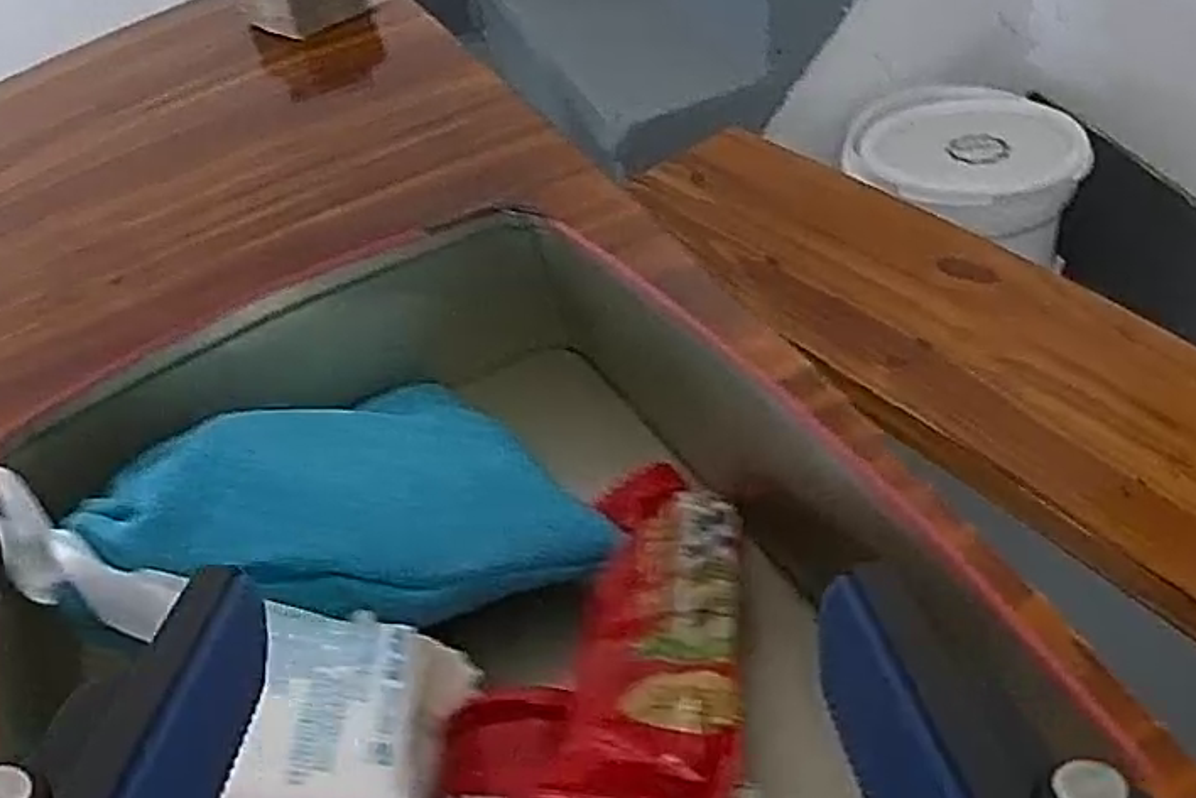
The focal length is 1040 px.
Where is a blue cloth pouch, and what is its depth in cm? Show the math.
Pixel: (342, 496)
Endpoints: (99, 554), (567, 485)
Size in the image = √((567 - 99)² + (554 - 485)²) = 473 px
Physical size ≈ 11.2 cm
Depth = focal length · physical size / size in the image = 1040 · 11.2 / 473 = 24.6 cm
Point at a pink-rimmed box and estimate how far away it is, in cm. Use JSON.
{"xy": [696, 344], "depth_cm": 24.2}
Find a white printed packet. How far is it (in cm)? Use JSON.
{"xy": [325, 732], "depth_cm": 17.0}
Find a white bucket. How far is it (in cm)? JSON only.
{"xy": [967, 158], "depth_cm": 118.1}
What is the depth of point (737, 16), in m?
1.343
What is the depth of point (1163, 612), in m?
0.538
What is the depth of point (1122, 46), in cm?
114.3
